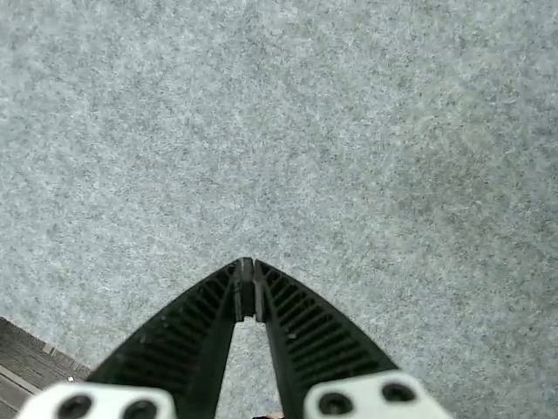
Q: How much depth separates the point at (x=370, y=364) from the point at (x=411, y=131)?
A: 7.1 centimetres
B: 15.5 centimetres
A: B
Q: Distance of the point at (x=340, y=74) from the lens?
A: 44.4 centimetres
B: 84.1 centimetres
C: 23.5 centimetres
A: C
Q: How far is the point at (x=252, y=19) from where the picture was taken?
A: 23.3 centimetres
B: 48.1 centimetres
A: A
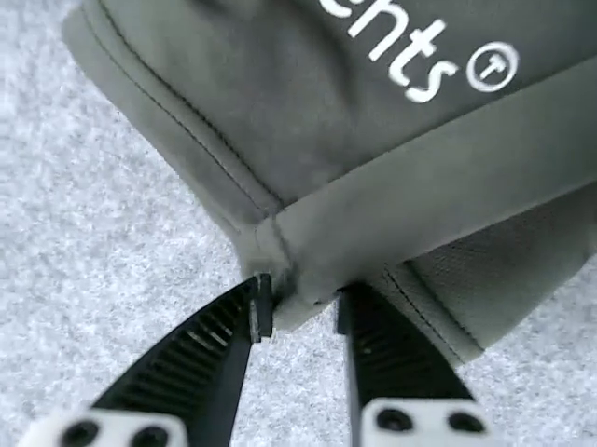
Q: How much depth separates the point at (x=388, y=178) from the point at (x=16, y=306)?
A: 2.6 centimetres
B: 5.6 centimetres
A: B
Q: Distance of the point at (x=354, y=334) from the lens?
A: 10.3 centimetres
B: 1.3 centimetres
C: 5.2 centimetres
D: 2.6 centimetres
A: A
Q: How far is the point at (x=388, y=47) from where the picture was taken?
A: 8.1 centimetres
B: 11.8 centimetres
A: B
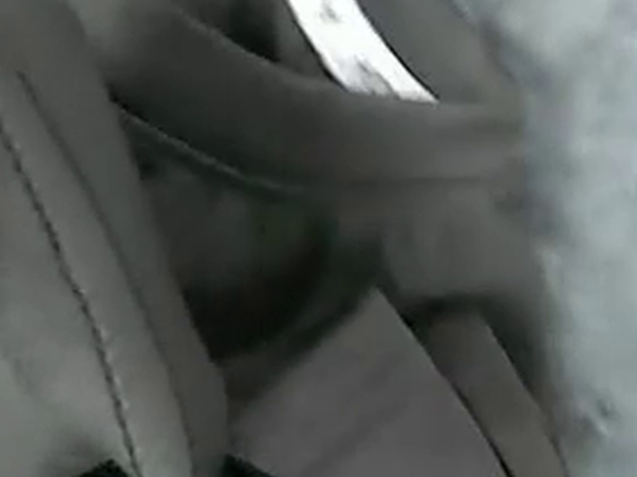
Q: Distance of the point at (x=101, y=354) from the lens?
A: 22.7 centimetres
B: 11.8 centimetres
C: 3.2 centimetres
D: 6.2 centimetres
A: B
Q: How far is the point at (x=398, y=247) from where the picture was taken?
A: 12.7 centimetres
B: 42.6 centimetres
C: 28.5 centimetres
D: 19.0 centimetres
A: D
